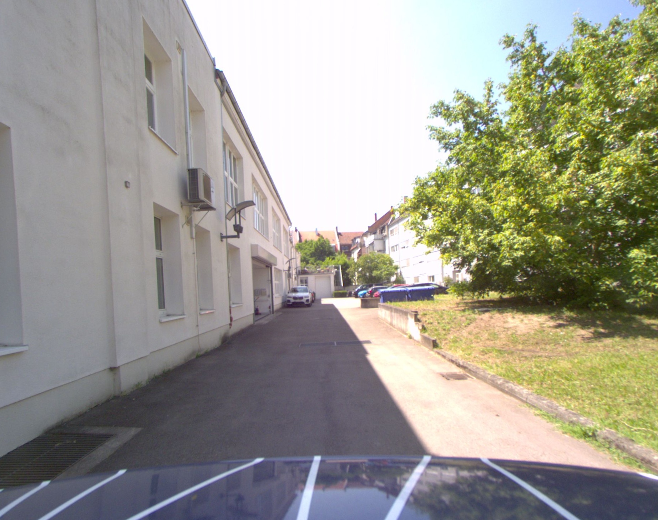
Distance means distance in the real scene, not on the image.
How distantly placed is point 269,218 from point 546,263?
16.4 m

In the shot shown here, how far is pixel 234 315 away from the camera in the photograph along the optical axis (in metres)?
11.8

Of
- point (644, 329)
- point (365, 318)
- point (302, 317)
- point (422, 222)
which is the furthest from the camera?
point (302, 317)

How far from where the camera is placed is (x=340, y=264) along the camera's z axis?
204ft

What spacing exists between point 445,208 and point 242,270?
26.5 ft

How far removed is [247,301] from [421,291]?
7.92 meters

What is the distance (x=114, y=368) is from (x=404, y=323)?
7.78 metres

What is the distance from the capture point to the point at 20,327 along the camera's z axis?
10.6 ft

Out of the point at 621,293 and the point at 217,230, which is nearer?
the point at 621,293

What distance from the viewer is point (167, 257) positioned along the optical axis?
280 inches

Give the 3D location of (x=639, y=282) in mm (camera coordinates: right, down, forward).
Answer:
(6183, 465, 6713)

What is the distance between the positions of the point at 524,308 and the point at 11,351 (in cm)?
1156

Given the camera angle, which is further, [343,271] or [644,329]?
[343,271]

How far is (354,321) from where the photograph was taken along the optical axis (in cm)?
1538

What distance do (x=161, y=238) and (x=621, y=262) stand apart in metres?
11.2

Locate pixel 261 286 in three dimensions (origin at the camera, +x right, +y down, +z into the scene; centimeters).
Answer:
(-451, 177, 2136)

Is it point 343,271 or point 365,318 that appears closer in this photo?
point 365,318

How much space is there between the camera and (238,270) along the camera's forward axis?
13.1 meters

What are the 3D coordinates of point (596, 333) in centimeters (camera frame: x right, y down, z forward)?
(543, 150, 670)

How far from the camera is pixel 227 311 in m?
10.4

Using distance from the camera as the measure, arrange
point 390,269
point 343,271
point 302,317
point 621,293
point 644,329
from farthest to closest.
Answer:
point 343,271, point 390,269, point 302,317, point 621,293, point 644,329

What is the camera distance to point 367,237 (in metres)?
75.7

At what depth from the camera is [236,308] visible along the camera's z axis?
11.9m
